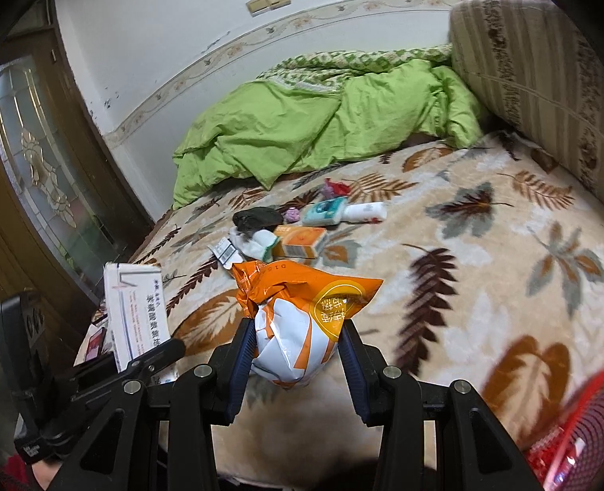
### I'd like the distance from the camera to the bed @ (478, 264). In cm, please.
22.9

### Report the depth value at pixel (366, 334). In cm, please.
22.4

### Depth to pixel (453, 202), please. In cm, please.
33.6

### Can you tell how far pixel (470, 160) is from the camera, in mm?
419

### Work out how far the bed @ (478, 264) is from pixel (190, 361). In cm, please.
37.3

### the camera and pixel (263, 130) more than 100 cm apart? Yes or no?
No

